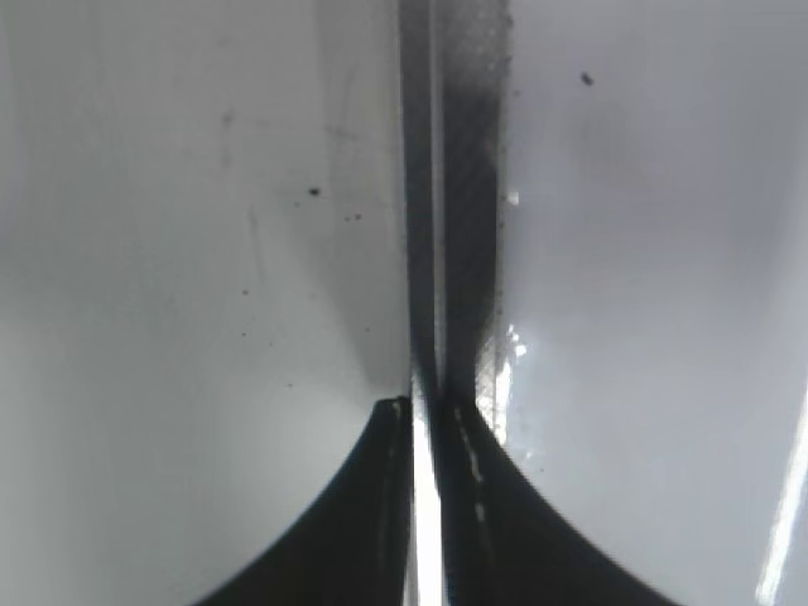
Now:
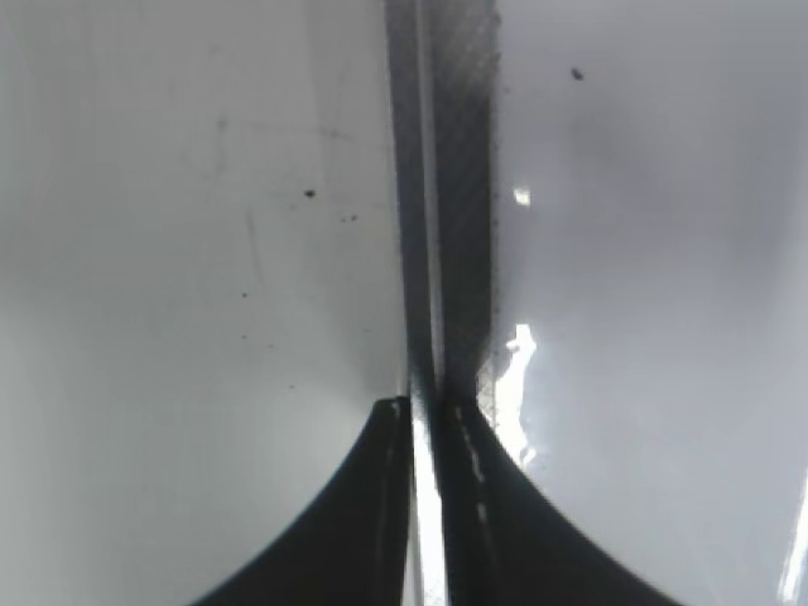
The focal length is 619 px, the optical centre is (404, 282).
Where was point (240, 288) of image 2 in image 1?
[239, 287]
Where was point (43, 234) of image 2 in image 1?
[40, 230]
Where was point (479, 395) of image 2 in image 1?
[479, 397]
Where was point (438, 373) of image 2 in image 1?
[440, 374]
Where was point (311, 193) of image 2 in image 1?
[315, 192]
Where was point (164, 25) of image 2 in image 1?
[168, 22]
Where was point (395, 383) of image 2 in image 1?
[397, 383]
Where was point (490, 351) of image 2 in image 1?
[492, 353]
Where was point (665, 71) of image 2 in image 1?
[666, 76]
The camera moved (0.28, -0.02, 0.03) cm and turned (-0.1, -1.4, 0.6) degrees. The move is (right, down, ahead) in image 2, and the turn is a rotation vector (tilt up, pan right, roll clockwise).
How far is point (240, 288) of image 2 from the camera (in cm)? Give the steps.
Match in image 1: (239, 287)
Lens distortion: small
Without the rotation = (239, 287) rotated by (0.1, 1.4, -0.6) degrees = (255, 288)
Parallax in x = 255 - 240 = 15 px
Pixels from centre = 255 - 404 = -149 px
Depth = (focal length * move right - pixels from centre * move ahead) / parallax = (619 * 0.28 - (-149) * 0.03) / 15 = (173.32 - (-4.47)) / 15 = 177.79 / 15 = 11.9 cm
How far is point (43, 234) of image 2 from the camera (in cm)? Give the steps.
Match in image 1: (40, 230)
Lens distortion: small
Without the rotation = (40, 230) rotated by (0.1, 1.4, -0.6) degrees = (60, 233)
Parallax in x = 60 - 43 = 17 px
Pixels from centre = 60 - 404 = -344 px
Depth = (focal length * move right - pixels from centre * move ahead) / parallax = (619 * 0.28 - (-344) * 0.03) / 17 = (173.32 - (-10.32)) / 17 = 183.64 / 17 = 10.8 cm
